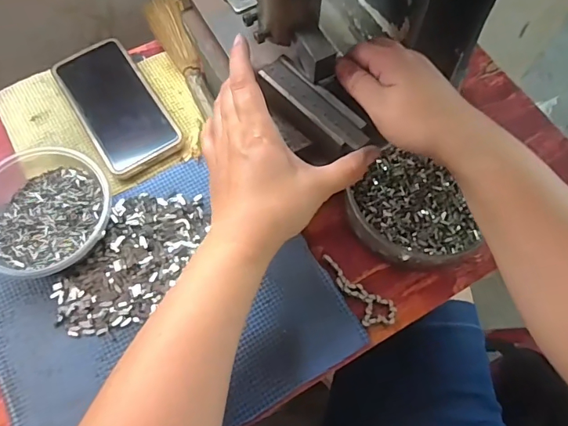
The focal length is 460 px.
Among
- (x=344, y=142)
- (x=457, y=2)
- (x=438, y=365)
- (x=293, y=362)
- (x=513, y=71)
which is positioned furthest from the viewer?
(x=513, y=71)

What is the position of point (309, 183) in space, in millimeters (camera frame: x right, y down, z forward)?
(17, -20, 316)

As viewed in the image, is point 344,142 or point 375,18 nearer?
point 344,142

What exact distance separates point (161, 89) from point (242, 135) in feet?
0.69

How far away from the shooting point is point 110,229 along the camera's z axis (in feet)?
1.34

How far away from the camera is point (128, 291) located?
388 mm

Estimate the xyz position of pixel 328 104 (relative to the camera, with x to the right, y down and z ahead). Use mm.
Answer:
(34, -82, 346)

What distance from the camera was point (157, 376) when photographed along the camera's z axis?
0.27m

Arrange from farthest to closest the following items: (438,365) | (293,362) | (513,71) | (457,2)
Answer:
1. (513,71)
2. (438,365)
3. (457,2)
4. (293,362)

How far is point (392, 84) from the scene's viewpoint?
1.049 ft

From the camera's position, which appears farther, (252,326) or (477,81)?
(477,81)

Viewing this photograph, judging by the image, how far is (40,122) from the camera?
46.5 centimetres

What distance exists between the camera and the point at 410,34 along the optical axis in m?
0.38

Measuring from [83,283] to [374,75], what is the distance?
292 millimetres

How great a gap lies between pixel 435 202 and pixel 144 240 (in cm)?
26.6

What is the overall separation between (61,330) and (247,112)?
0.792 feet

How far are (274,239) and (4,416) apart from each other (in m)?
0.27

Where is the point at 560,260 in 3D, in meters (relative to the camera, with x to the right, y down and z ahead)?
(0.185, 0.032, 0.307)

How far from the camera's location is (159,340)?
281 millimetres

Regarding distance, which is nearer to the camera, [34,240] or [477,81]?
[34,240]

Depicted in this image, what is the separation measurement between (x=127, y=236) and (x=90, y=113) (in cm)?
14.2

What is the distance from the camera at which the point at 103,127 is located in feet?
1.48

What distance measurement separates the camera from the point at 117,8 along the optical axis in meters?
0.62
